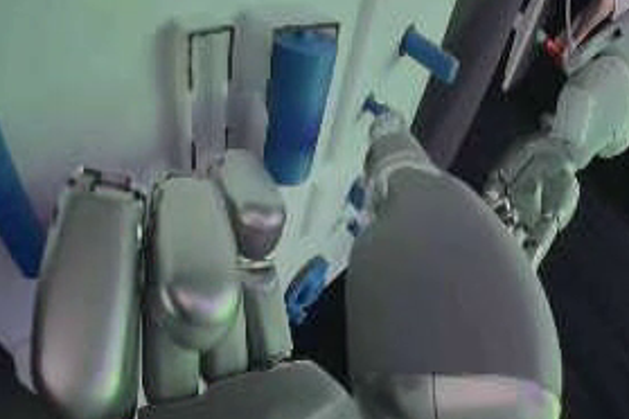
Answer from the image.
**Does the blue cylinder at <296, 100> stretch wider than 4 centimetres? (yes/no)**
no

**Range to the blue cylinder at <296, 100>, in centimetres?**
roughly 12.7 centimetres

